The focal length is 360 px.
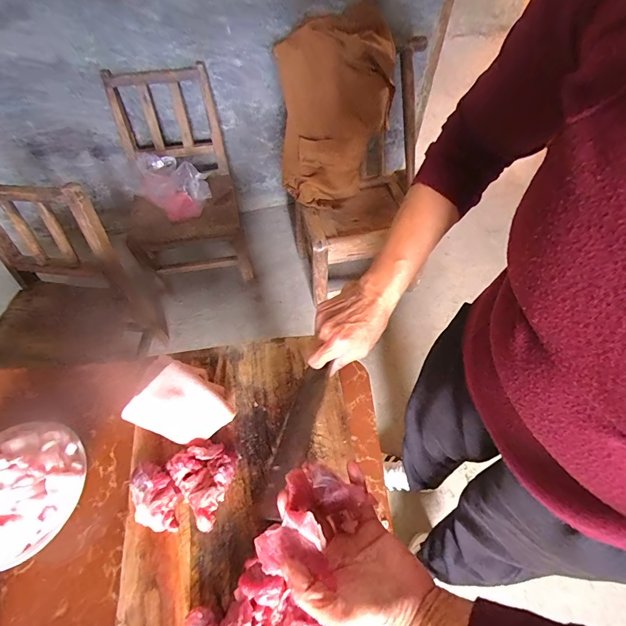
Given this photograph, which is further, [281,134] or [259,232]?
[259,232]

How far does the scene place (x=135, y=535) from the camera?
0.41 meters

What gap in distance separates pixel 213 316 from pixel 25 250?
0.54 metres

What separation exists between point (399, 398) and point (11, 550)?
39.50 inches

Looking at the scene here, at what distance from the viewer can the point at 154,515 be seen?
39.4 centimetres

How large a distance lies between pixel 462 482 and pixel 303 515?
882 mm

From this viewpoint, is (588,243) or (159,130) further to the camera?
(159,130)

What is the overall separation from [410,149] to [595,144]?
104.3 cm

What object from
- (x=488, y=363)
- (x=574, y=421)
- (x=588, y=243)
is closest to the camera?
(x=588, y=243)

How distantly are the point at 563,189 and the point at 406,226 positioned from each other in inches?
8.52

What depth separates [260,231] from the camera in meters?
1.46

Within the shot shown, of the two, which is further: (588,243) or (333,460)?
(333,460)

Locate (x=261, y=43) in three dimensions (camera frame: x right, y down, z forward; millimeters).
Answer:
(-148, -768, 1037)

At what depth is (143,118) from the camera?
1.09 m

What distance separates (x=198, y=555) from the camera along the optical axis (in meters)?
0.40

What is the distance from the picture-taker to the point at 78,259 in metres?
0.93

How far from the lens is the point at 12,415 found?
50.7 centimetres

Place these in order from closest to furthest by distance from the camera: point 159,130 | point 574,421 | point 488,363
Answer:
point 574,421 → point 488,363 → point 159,130

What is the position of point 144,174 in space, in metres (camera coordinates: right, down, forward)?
(-0.466, -0.385, 1.008)

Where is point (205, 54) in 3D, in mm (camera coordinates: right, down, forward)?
(-293, -705, 992)

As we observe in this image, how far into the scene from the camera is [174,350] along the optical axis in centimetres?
118.8

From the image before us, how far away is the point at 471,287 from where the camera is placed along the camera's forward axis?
1.35 metres

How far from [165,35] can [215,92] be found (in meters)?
0.19
